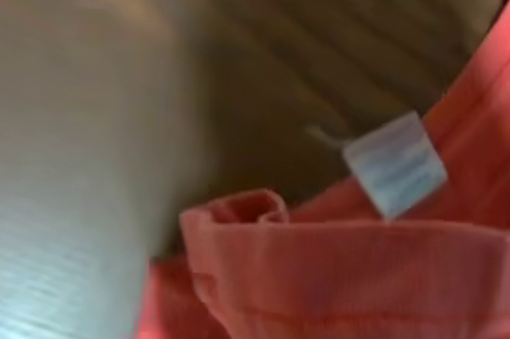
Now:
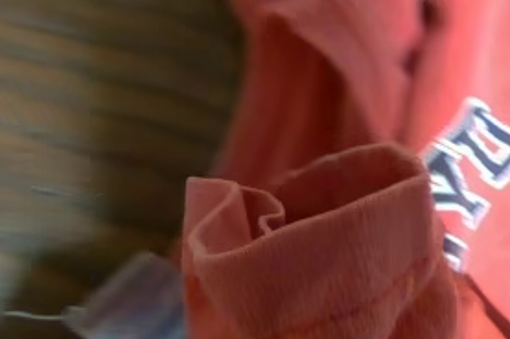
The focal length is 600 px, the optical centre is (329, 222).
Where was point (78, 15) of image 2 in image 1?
out of view
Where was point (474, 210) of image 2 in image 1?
out of view
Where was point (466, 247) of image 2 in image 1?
out of view
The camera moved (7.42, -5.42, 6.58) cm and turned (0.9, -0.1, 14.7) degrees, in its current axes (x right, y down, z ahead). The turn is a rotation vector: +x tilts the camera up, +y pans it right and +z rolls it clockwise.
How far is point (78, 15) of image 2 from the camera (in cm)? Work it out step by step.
Same point in image 1: out of view, so can't triangulate
Depth by eye ≈ 16.6 cm
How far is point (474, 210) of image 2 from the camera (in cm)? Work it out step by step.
Same point in image 1: out of view, so can't triangulate
Depth by eye ≈ 20.1 cm
